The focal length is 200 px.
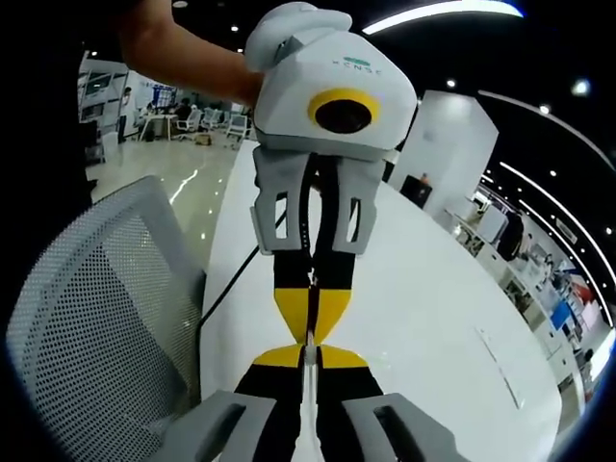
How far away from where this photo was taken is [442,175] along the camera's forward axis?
2134 millimetres

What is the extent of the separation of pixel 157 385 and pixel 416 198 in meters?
2.83

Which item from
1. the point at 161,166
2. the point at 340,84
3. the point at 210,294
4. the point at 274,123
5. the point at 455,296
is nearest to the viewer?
the point at 340,84

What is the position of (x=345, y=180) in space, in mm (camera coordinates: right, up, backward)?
(24, 43, -126)

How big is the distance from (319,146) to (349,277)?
0.290 ft

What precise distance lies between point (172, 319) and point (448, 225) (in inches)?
121.19

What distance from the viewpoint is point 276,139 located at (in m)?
0.10

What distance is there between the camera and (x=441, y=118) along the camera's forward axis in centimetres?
202.7

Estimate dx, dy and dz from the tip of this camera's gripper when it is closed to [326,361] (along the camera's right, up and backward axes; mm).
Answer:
(-2, 1, 40)

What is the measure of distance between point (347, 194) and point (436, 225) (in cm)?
118.2

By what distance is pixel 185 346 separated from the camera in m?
0.19

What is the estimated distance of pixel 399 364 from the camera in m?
0.24

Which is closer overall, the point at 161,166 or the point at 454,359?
the point at 454,359

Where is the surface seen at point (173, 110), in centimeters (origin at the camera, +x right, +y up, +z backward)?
(-350.8, 360.4, -357.0)

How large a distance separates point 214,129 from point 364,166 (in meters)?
6.10

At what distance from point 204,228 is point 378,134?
6.522 ft

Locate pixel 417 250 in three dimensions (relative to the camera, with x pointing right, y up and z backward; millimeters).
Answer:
(360, -9, -608)

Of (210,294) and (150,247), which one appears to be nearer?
(150,247)

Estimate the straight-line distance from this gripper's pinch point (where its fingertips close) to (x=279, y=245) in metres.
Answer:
0.06

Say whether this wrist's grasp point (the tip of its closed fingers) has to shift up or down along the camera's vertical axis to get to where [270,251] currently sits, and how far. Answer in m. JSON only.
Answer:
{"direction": "up", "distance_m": 0.053}

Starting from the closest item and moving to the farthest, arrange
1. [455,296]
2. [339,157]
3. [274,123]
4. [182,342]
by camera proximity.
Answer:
[274,123] < [339,157] < [182,342] < [455,296]

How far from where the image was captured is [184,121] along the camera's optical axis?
3889 mm

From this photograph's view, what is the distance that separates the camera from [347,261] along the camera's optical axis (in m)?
0.14

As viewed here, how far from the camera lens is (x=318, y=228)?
49.8 centimetres

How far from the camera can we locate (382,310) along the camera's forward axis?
333mm

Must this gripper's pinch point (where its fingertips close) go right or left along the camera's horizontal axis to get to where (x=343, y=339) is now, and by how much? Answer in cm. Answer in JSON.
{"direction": "right", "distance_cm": 3.7}

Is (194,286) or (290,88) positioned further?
(194,286)
